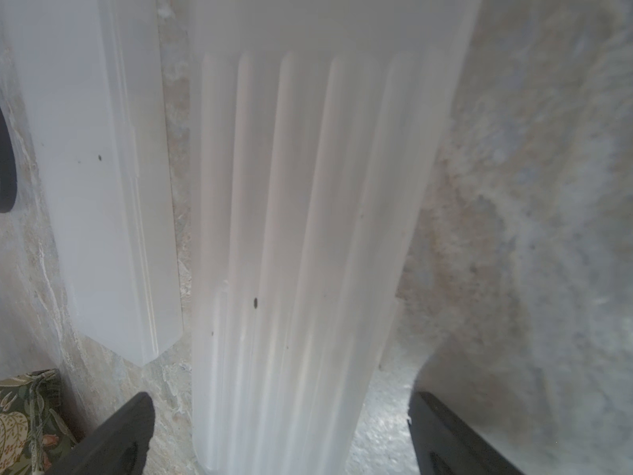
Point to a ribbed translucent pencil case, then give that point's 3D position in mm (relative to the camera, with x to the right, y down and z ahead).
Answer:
(302,205), at (-6, -11, 99)

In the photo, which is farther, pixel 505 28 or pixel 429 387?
pixel 429 387

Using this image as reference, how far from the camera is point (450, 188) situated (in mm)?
82

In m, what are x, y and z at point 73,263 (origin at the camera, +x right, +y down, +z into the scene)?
(-0.152, 0.015, 0.147)

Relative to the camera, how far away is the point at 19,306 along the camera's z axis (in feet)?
0.822

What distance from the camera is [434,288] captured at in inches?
3.48

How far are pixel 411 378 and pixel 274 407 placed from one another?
0.067 meters

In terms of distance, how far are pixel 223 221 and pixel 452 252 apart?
0.087 meters

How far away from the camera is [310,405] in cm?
11.8

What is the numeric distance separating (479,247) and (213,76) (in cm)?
10.8

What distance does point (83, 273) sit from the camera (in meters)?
0.145

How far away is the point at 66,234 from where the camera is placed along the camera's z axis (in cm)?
14.3

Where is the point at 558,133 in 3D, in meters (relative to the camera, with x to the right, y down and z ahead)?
(0.056, -0.023, 0.072)

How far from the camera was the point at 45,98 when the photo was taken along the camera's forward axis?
123mm

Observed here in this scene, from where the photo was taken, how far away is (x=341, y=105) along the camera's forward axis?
8.7 centimetres

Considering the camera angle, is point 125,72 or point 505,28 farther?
point 125,72

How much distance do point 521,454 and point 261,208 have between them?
114 mm

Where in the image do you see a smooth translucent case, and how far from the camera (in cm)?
(89, 164), 12.0 cm

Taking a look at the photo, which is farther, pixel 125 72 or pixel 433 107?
pixel 125 72
